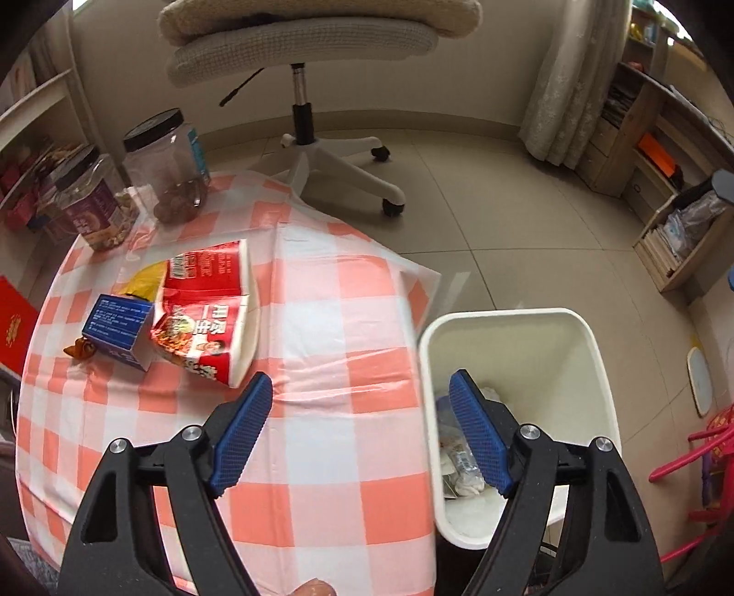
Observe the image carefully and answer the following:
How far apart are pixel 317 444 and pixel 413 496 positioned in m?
0.09

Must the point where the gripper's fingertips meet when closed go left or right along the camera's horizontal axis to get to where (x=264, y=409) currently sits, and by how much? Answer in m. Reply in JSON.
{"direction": "left", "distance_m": 0.038}

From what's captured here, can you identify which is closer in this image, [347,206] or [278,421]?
[278,421]

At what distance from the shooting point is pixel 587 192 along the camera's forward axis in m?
0.93

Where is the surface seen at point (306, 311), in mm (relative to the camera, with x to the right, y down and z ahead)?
(-53, 7, 269)

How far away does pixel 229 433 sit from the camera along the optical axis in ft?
0.24

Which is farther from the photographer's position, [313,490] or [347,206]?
[347,206]

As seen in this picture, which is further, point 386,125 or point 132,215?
point 386,125

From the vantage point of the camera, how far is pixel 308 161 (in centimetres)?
66.7

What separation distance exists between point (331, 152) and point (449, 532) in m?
0.78

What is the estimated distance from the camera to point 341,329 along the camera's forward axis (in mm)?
261

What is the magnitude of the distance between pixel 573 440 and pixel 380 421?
0.27 m

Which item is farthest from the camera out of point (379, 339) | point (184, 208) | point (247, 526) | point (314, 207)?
point (314, 207)

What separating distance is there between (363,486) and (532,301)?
1.992 feet

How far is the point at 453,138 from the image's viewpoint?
105.0cm

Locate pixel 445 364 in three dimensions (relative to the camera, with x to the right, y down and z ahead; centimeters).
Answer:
(10.1, 7.3, 32.2)

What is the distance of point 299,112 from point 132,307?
60.0 centimetres

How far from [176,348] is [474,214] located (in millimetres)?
804

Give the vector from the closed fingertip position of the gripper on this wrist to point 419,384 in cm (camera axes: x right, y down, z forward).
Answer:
(5.1, 3.6, 10.4)

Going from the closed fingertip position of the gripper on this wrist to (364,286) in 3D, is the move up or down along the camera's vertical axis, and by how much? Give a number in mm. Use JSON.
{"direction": "up", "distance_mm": 52}

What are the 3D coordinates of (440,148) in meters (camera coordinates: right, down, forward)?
(0.316, -0.622, 0.981)

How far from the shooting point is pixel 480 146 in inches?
40.69

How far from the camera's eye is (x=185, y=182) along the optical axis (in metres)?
0.31

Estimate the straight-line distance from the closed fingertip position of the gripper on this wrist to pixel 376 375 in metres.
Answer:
0.11

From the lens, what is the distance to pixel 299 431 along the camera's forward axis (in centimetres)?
21.0

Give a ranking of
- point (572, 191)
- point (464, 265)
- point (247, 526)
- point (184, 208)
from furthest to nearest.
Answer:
point (572, 191)
point (464, 265)
point (184, 208)
point (247, 526)

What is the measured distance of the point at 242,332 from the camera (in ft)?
0.72
